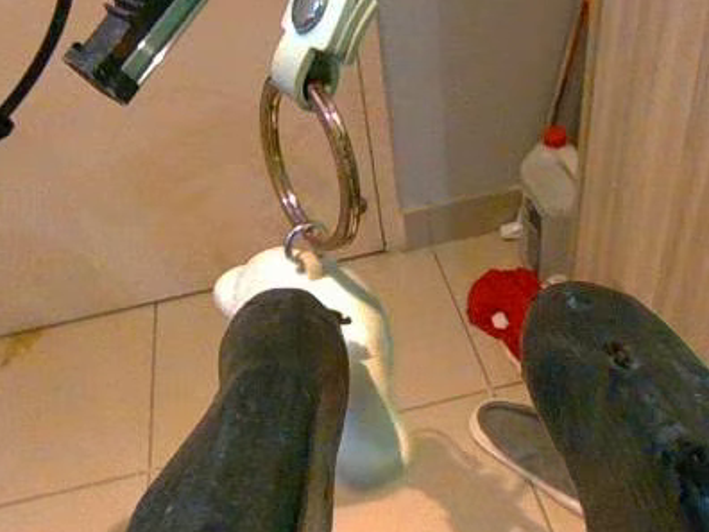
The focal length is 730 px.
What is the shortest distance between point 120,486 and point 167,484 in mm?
1062

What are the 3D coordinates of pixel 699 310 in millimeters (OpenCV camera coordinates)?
(352, 46, 717)

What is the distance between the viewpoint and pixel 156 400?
115.0 cm

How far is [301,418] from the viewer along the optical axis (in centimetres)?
7.0

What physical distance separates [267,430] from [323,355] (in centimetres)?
1.9

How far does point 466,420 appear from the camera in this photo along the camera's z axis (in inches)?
42.01

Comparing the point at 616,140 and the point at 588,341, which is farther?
the point at 616,140

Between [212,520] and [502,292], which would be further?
[502,292]

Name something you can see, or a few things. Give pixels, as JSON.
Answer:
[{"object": "ring", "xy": [310, 167]}]

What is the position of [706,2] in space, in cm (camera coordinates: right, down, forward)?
(30.7, -23.0, 61.3)

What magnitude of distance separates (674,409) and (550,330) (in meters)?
0.024

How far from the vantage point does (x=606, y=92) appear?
84.5 cm

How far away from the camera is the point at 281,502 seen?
0.061 m

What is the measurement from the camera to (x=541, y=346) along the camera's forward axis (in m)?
0.092

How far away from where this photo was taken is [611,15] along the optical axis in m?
0.797

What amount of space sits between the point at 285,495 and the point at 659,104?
75.8 cm

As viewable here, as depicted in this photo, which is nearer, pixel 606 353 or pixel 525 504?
pixel 606 353

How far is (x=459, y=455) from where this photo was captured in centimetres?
102.4
